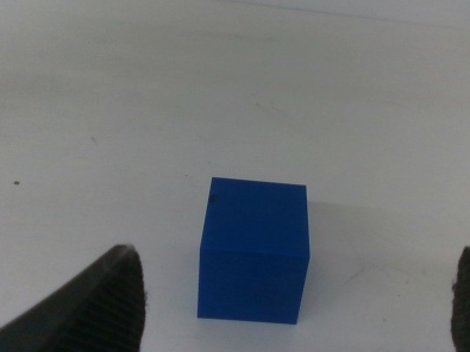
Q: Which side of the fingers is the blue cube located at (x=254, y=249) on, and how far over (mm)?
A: Left by 14 mm
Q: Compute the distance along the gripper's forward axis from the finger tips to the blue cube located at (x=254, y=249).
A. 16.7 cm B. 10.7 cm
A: B
